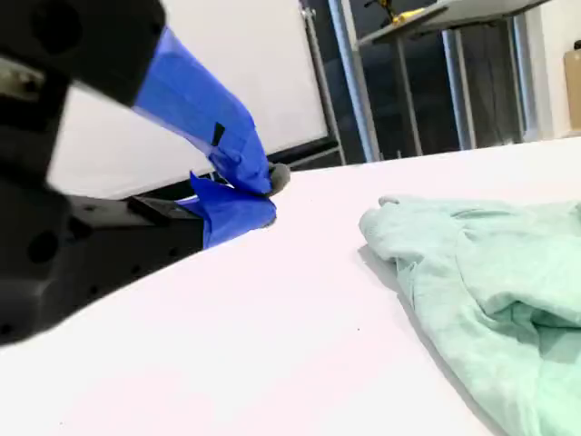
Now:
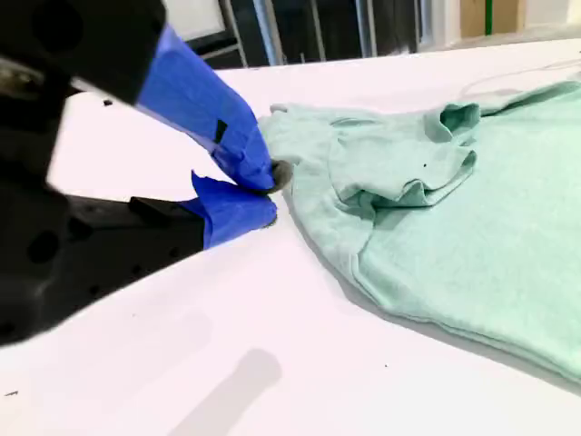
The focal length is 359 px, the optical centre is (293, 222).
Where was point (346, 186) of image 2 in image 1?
[493, 295]
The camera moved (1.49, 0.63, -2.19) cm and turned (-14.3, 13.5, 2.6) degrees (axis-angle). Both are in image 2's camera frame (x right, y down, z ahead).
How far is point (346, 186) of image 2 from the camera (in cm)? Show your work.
Match in image 1: (493, 295)
Lens distortion: small
Corrected for the turn = (493, 295) rotated by (14.3, -13.5, -2.6) degrees = (392, 195)
Disparity in x = 392 - 346 = 46 px
Pixels from centre = 392 - 293 = 99 px
Depth = (focal length × move right - pixels from centre × move ahead) / disparity = (359 × 1.49 - 99 × (-2.19)) / 46 = (534.91 - (-216.81)) / 46 = 751.72 / 46 = 16.3 cm
